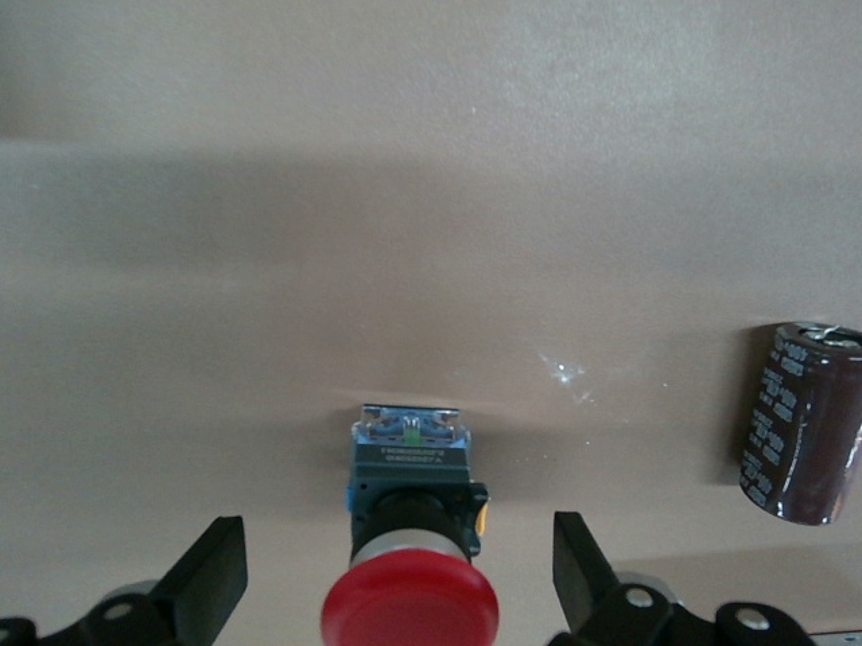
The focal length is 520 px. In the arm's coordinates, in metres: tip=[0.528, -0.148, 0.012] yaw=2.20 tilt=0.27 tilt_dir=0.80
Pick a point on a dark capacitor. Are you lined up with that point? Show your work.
Dark capacitor: pixel (802, 421)
Going straight down, the gripper lands at: (402, 483)
Error right in the image: about 0.126 m
Error up in the image: about 0.030 m
Image right, in the arm's axes = (cos(yaw), sin(yaw)) = (cos(2.20), sin(2.20)) = (-0.589, 0.808)
Image up, in the arm's axes = (-sin(yaw), cos(yaw)) = (-0.808, -0.589)
Move = error right * image right + error up * image up = 0.126 * (-0.589, 0.808) + 0.030 * (-0.808, -0.589) = (-0.098, 0.084) m
Goal = tip + move = (0.528, -0.148) + (-0.098, 0.084) = (0.430, -0.064) m
Distance to move = sqrt((-0.098)^2 + 0.084^2) = 0.129 m
Lined up (within 0.02 m)? 0.129 >= 0.02, so no
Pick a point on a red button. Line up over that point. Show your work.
Red button: pixel (411, 560)
Going straight down, the gripper lands at: (402, 483)
Error right in the image: about 0.004 m
Error up in the image: about 0.034 m, ignoring height (the point only appears below the landing spot because of the viewpoint)
Image right, in the arm's axes = (cos(yaw), sin(yaw)) = (cos(2.20), sin(2.20)) = (-0.589, 0.808)
Image up, in the arm's axes = (-sin(yaw), cos(yaw)) = (-0.808, -0.589)
Move = error right * image right + error up * image up = 0.004 * (-0.589, 0.808) + 0.034 * (-0.808, -0.589) = (-0.030, -0.017) m
Goal = tip + move = (0.528, -0.148) + (-0.030, -0.017) = (0.498, -0.165) m
Distance to move = sqrt((-0.030)^2 + (-0.017)^2) = 0.034 m
Lined up before moving (within 0.02 m)? 0.034 >= 0.02, so no
